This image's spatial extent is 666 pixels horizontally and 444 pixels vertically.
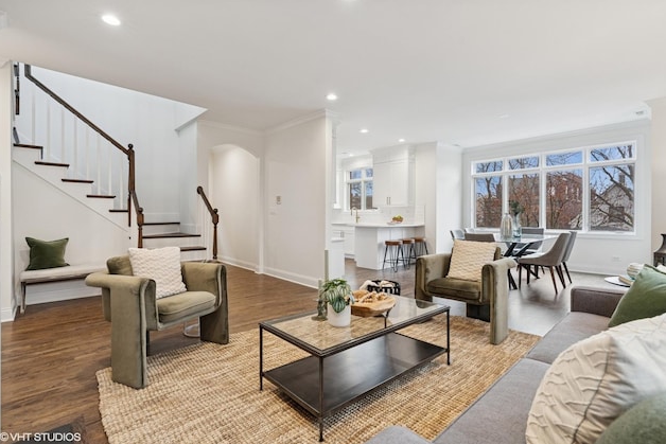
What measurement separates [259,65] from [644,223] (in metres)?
6.74

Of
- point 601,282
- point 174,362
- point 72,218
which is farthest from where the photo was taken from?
point 601,282

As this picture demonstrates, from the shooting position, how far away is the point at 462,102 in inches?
184

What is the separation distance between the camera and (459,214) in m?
8.12

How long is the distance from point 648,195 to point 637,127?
3.89 feet

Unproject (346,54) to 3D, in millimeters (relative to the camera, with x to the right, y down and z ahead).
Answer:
(129, -1619, 3222)

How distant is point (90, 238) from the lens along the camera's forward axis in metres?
4.67

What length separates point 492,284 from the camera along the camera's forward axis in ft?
9.55

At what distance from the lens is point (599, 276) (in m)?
6.04

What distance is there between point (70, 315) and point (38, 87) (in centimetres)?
360

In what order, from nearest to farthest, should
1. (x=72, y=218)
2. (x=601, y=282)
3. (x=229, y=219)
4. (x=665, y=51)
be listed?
(x=665, y=51) < (x=72, y=218) < (x=601, y=282) < (x=229, y=219)

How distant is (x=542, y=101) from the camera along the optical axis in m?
4.61

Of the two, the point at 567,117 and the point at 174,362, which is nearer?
the point at 174,362

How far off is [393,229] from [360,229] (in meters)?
0.74

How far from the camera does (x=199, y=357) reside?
265cm

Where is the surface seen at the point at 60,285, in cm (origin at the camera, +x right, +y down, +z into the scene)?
(-345, 81, 426)

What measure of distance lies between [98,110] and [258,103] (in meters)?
3.46

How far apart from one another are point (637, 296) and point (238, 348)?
8.82ft

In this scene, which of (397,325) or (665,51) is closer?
(397,325)

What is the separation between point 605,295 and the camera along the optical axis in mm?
2315

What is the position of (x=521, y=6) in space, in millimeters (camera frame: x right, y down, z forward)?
(1389, -1589, 2458)

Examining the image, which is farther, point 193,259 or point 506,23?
point 193,259

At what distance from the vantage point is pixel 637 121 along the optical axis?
5.70 meters
